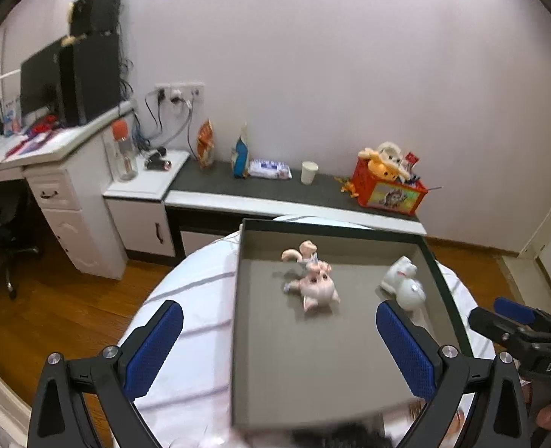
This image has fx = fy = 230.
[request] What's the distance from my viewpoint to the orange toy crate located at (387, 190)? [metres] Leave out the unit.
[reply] 0.959
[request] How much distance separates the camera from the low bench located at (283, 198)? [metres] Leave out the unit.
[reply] 0.966
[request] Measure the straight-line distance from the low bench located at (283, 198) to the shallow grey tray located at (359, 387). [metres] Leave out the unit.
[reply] 0.820
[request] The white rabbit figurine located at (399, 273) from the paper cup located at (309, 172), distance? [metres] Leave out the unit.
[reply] 0.817
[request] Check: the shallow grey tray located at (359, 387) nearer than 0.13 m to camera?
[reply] no
